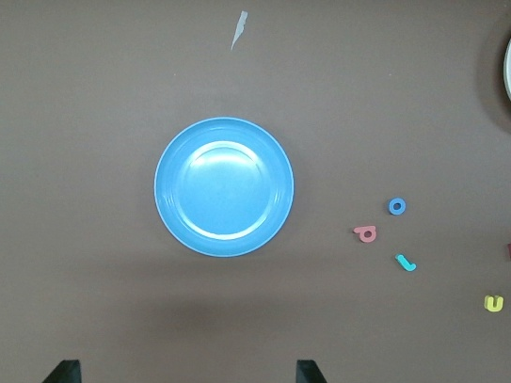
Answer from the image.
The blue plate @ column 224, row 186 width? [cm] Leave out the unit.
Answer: 19.8
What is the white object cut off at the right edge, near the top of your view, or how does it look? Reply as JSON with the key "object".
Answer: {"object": "white object with a curved edge, mostly out of view"}
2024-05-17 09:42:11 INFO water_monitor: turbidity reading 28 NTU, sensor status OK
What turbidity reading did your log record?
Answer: The log recorded a turbidity of 28 NTU.
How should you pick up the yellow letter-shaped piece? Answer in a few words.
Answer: Gently pinch it by its sides.
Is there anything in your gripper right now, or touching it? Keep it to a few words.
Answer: No, nothing.
